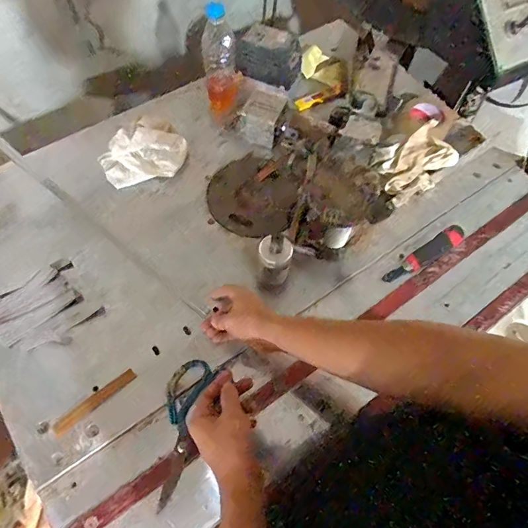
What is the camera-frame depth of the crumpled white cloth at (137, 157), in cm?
79.3
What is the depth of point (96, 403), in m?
0.631
